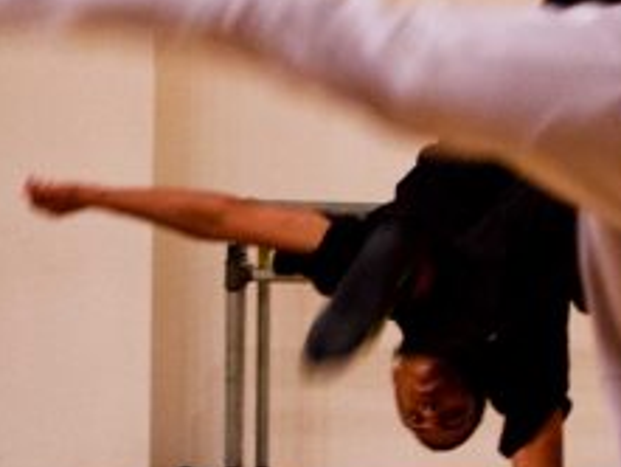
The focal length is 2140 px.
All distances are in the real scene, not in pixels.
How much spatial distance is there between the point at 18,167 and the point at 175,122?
65 cm

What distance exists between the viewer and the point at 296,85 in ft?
6.77

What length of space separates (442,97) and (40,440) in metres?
5.83

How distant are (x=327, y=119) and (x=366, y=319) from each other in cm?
577

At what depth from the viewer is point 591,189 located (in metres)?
2.11

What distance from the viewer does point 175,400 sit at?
26.4ft

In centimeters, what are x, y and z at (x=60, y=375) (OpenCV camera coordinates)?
(-89, 51, 769)

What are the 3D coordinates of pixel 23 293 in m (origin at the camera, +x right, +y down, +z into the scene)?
(-1.01, 0.21, 7.67)

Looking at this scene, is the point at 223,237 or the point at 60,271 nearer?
the point at 223,237

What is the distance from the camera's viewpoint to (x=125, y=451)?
7.74m

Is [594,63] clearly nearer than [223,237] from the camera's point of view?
Yes

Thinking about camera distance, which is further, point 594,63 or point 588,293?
point 588,293

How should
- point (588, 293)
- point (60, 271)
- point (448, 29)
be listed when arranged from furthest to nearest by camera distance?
1. point (60, 271)
2. point (588, 293)
3. point (448, 29)

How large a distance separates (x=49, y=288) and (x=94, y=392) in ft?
1.32

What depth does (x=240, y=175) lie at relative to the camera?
320 inches

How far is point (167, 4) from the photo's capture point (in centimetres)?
202

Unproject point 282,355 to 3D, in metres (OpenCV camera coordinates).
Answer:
(-0.11, 0.47, 8.20)

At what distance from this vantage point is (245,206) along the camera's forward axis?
3.33m

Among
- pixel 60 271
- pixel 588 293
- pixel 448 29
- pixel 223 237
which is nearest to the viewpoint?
pixel 448 29

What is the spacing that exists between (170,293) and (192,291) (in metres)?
0.09

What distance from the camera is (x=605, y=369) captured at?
96.2 inches

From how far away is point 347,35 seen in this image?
2.01 metres

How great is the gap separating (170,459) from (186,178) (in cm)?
105
